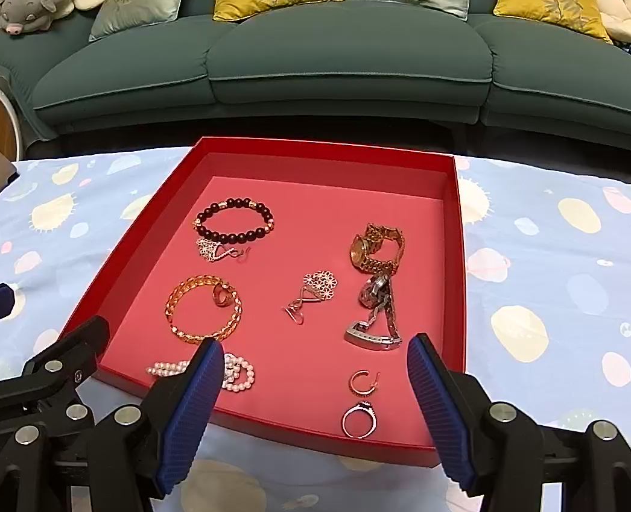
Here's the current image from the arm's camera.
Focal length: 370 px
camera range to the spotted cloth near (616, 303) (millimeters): 236
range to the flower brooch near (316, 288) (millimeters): 273
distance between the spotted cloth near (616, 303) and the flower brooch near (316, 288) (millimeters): 256
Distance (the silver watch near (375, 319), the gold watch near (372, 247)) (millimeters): 64
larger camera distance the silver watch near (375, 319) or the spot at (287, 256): spot at (287, 256)
